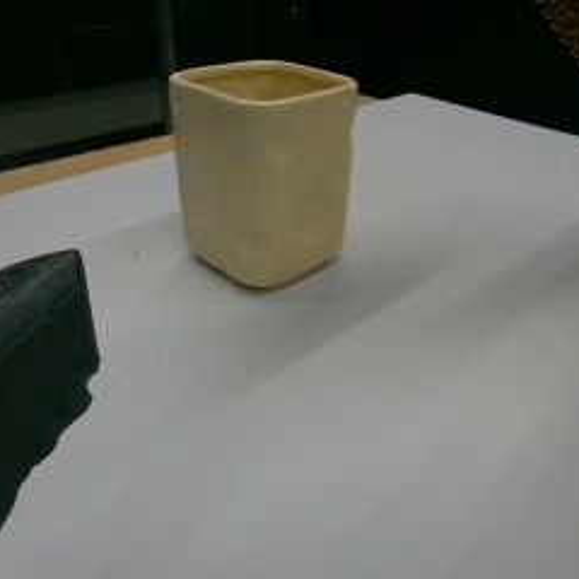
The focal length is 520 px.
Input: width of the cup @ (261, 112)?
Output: 9.6 centimeters
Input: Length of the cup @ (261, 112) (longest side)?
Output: 13.7 centimeters
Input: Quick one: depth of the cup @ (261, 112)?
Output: 24.1 centimeters
